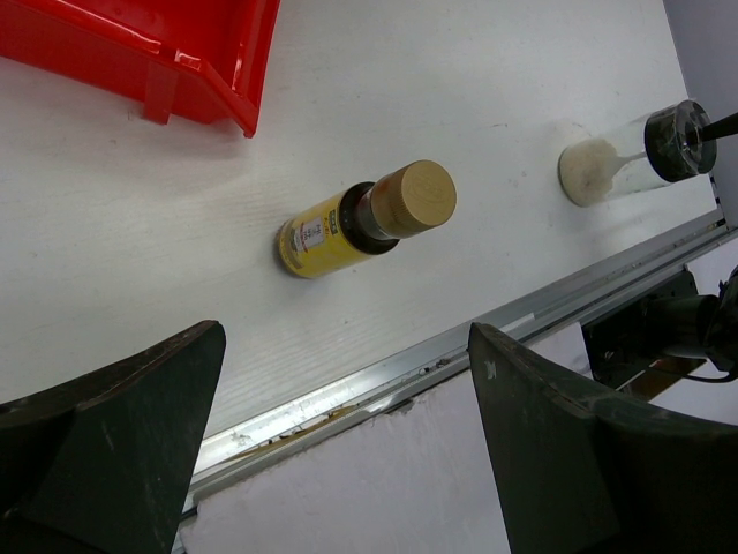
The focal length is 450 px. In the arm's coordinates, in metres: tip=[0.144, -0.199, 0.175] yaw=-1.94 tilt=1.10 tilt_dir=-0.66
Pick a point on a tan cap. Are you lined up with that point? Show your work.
Tan cap: pixel (416, 197)
Spot straight below the gripper: (229, 338)
Error right in the picture ≈ 0.036 m
Error up in the picture ≈ 0.054 m
Picture right, in the arm's axes = (cos(yaw), sin(yaw)) = (cos(-1.94), sin(-1.94)) = (-0.361, -0.933)
Picture up, in the arm's axes = (-sin(yaw), cos(yaw)) = (0.933, -0.361)
Move = error right × picture right + error up × picture up = 0.036 × (-0.361, -0.933) + 0.054 × (0.933, -0.361) = (0.037, -0.053) m
Target = tip + move = (0.144, -0.199) + (0.037, -0.053) = (0.181, -0.252) m
Distance to move = √(0.037² + (-0.053)²) = 0.065 m
Lined up (within 0.02 m)? 0.065 ≥ 0.02, so no
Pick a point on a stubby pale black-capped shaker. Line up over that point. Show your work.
Stubby pale black-capped shaker: pixel (623, 162)
Spot straight below the gripper: (229, 338)
Error right in the picture ≈ 0.311 m
Error up in the picture ≈ 0.154 m
Picture right, in the arm's axes = (cos(yaw), sin(yaw)) = (cos(-1.94), sin(-1.94)) = (-0.361, -0.933)
Picture up, in the arm's axes = (-sin(yaw), cos(yaw)) = (0.933, -0.361)
Move = error right × picture right + error up × picture up = 0.311 × (-0.361, -0.933) + 0.154 × (0.933, -0.361) = (0.031, -0.346) m
Target = tip + move = (0.144, -0.199) + (0.031, -0.346) = (0.175, -0.545) m
Distance to move = √(0.031² + (-0.346)²) = 0.347 m
Already lined up (within 0.02 m)? 0.347 ≥ 0.02, so no
